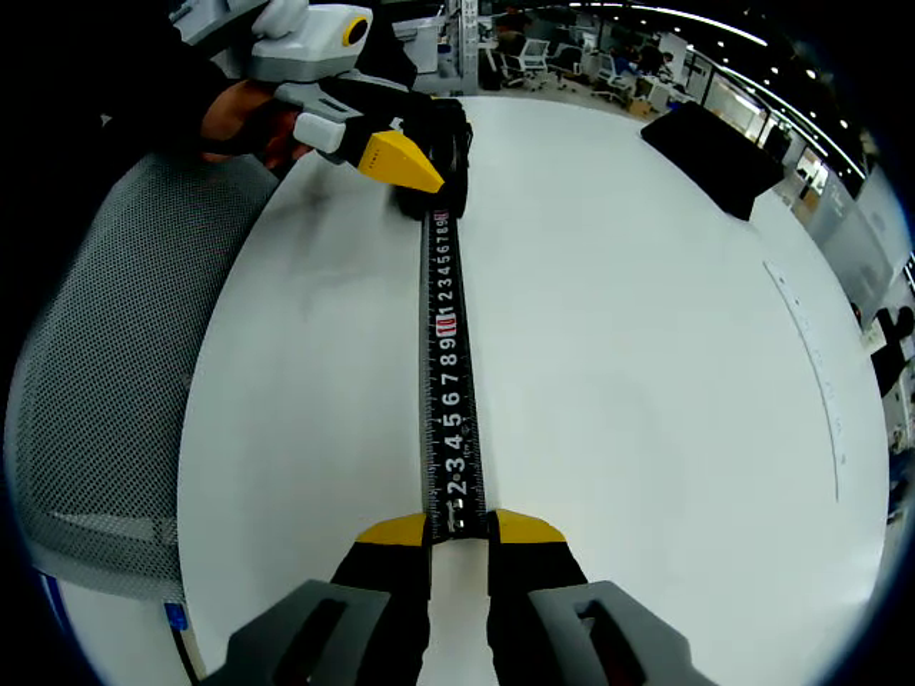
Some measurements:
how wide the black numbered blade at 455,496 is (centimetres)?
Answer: 2.2 cm
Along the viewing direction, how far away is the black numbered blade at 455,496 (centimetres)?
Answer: 10.7 cm
